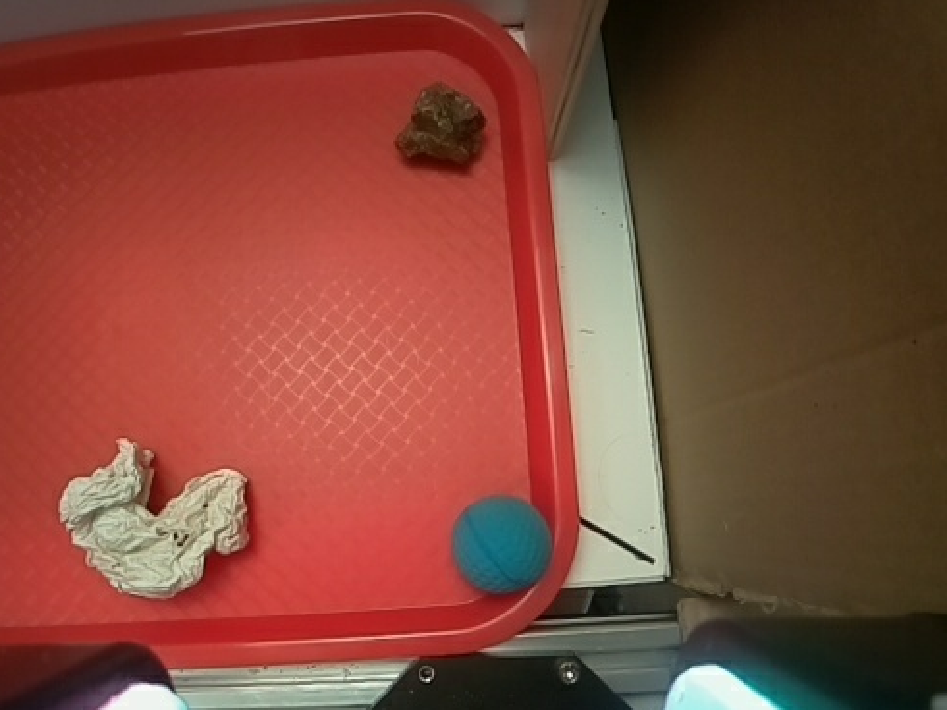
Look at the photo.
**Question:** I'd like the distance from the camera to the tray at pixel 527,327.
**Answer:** 291 mm

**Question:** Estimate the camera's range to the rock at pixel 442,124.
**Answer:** 290 mm

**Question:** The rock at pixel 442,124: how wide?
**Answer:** 37 mm

